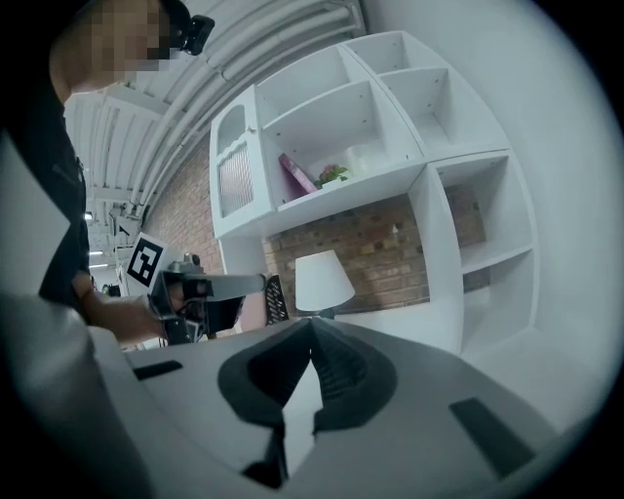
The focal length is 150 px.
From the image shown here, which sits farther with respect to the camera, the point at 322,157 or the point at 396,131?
the point at 322,157

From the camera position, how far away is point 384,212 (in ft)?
1.87

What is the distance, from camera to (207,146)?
105.3cm

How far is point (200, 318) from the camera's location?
0.16 metres

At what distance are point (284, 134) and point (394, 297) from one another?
2.602 ft

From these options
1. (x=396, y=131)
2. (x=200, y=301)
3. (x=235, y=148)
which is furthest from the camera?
(x=235, y=148)

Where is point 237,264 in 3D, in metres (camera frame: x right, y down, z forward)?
(-0.306, 0.070, 0.562)

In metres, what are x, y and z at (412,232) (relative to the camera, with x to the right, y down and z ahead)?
(0.410, -0.062, 0.531)

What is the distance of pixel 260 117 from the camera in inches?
16.86

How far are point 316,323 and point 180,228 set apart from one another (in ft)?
6.00

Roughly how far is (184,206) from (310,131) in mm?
1496

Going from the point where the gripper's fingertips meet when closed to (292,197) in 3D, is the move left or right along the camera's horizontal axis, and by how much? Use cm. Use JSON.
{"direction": "left", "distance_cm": 6.2}

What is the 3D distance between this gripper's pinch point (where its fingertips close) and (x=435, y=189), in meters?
0.37

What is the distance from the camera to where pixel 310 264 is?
18.37 inches

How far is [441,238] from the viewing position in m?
0.29

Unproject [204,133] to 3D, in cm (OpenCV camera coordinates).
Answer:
(-109.7, -116.6, 106.6)

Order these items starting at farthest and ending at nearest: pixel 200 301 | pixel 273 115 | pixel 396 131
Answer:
pixel 273 115 > pixel 396 131 > pixel 200 301

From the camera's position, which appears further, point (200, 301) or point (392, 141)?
point (392, 141)

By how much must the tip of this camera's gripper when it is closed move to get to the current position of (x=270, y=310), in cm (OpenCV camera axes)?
(-16.3, 20.5, 45.7)

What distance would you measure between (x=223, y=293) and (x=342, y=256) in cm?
55.4

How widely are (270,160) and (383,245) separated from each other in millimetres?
535

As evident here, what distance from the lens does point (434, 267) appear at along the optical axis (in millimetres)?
369

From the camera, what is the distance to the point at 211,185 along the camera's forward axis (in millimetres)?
512

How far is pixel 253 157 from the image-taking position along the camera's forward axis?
1.351ft

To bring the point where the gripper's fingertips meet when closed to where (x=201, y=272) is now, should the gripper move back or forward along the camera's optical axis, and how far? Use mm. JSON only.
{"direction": "forward", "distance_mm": 92}

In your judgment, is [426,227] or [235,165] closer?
[426,227]

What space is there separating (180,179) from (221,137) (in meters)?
1.39
